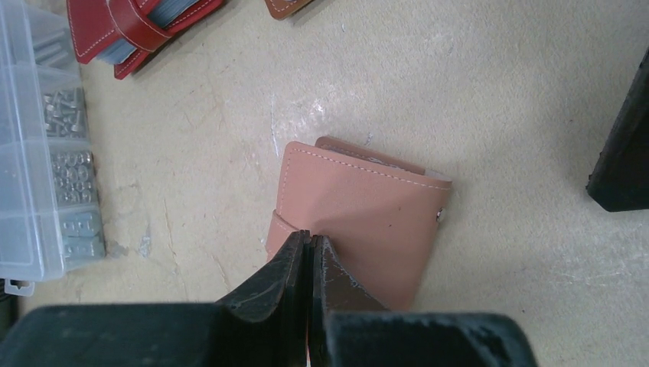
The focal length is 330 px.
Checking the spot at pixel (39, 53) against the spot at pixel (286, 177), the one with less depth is the spot at pixel (286, 177).
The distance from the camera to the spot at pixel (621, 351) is 134 mm.
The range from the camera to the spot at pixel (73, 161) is 249 mm.
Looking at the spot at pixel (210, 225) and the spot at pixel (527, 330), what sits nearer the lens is the spot at pixel (527, 330).
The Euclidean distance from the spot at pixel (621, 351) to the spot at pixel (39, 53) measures 377 mm.
